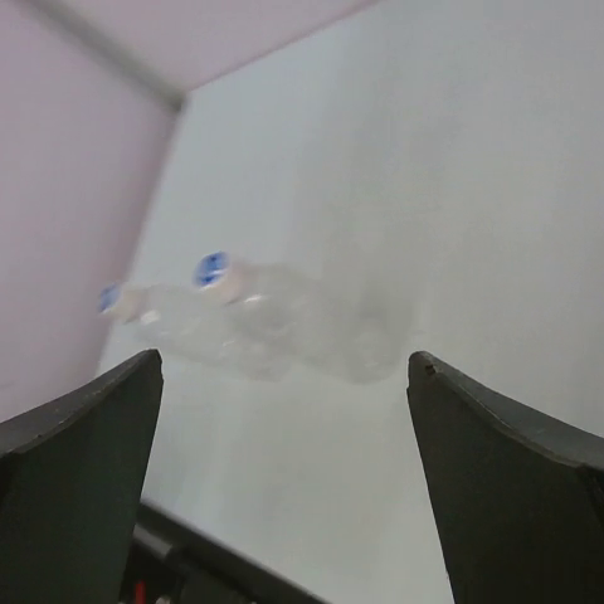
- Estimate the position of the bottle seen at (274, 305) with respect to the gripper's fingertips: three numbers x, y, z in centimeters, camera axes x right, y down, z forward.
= -0.8, -1.7, 19.8
